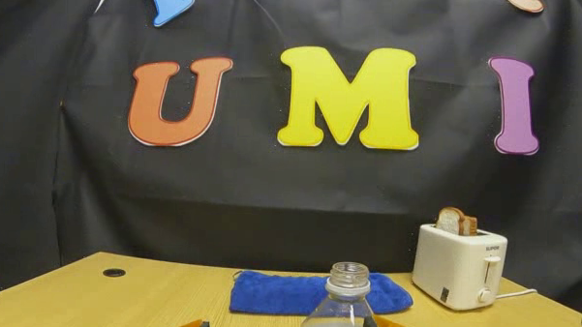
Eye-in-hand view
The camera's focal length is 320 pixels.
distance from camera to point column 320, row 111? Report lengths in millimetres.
about 708 millimetres
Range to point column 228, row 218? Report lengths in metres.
about 0.683 metres
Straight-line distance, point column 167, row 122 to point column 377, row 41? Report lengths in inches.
about 23.1 inches
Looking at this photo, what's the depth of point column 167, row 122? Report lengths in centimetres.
about 74.3 centimetres
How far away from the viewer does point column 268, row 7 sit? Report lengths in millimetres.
about 793 millimetres
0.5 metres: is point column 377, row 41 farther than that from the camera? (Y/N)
Y
